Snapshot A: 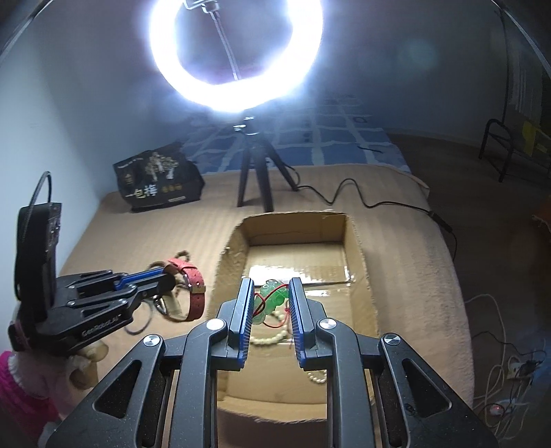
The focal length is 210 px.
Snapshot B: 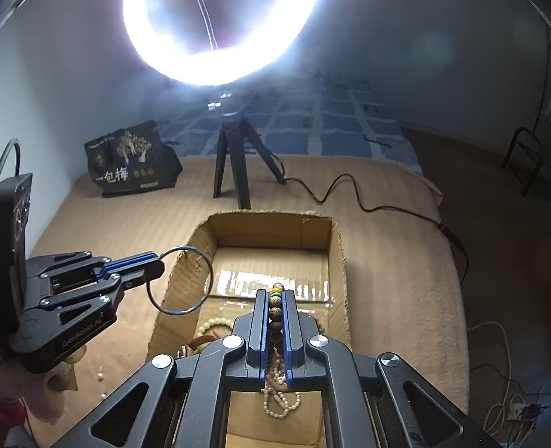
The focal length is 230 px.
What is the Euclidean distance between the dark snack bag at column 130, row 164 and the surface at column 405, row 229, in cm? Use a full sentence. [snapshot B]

The real-world distance between the dark snack bag at column 130, row 164 and the surface at column 405, row 229 is approximately 54.3 cm.

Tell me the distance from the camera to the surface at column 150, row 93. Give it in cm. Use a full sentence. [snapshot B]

From the lens, the surface at column 150, row 93 is about 82.1 cm away.

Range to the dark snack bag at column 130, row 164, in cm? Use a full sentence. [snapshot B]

From where the picture was taken, the dark snack bag at column 130, row 164 is about 41.6 cm away.

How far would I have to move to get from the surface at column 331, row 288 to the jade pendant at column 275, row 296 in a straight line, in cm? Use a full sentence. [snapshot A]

Going straight from the surface at column 331, row 288 to the jade pendant at column 275, row 296 covers 17.7 cm.

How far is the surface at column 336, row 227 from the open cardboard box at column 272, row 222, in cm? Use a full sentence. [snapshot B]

As the crow flies, the surface at column 336, row 227 to the open cardboard box at column 272, row 222 is 7.9 cm.

